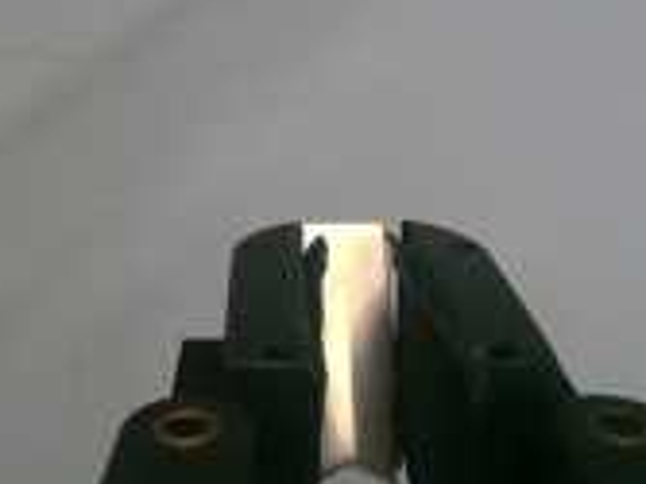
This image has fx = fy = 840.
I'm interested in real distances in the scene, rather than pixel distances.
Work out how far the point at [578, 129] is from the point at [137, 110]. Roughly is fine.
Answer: 10 cm.
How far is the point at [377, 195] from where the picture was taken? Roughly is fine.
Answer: 18 cm.
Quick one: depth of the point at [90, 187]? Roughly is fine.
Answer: 17 cm.
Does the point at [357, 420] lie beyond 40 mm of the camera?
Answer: Yes.
